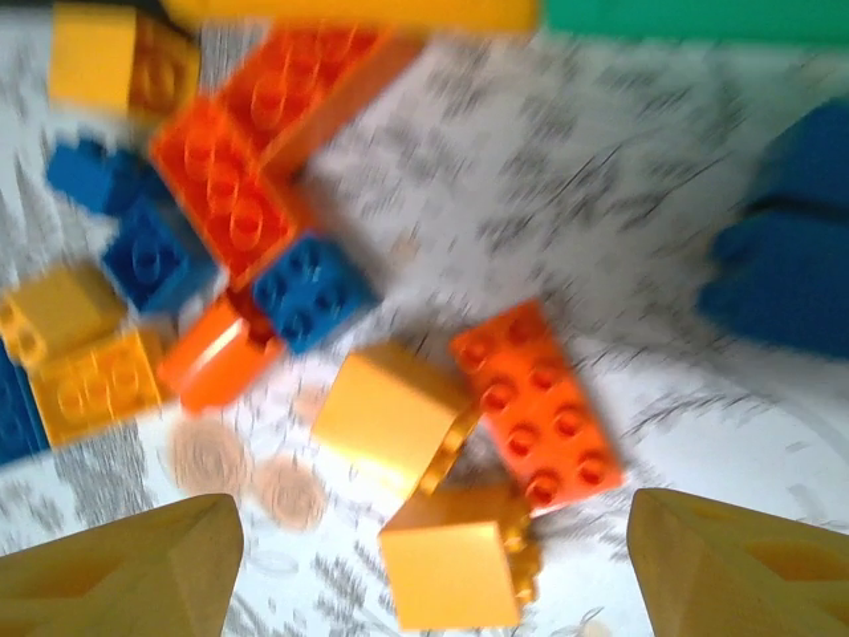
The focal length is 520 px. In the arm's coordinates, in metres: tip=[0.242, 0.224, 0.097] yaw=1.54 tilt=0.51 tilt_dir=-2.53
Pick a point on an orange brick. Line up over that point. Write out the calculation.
Orange brick: at (537, 418)
Where the gripper would land: (506, 421)
Offset right in the image ≈ 0.009 m
Offset up in the image ≈ 0.001 m
Image right, in the arm's axes = (cos(yaw), sin(yaw)) = (cos(1.54), sin(1.54)) = (0.031, 1.000)
Image up, in the arm's axes = (-sin(yaw), cos(yaw)) = (-1.000, 0.031)
Move = offset right * image right + offset up * image up = 0.009 * (0.031, 1.000) + 0.001 * (-1.000, 0.031) = (-0.001, 0.009) m
Target = tip + move = (0.242, 0.224) + (-0.001, 0.009) = (0.241, 0.233) m
Distance to move = sqrt((-0.001)^2 + 0.009^2) = 0.009 m
Lined up to begin with (within 0.02 m)? 0.009 < 0.02, so yes
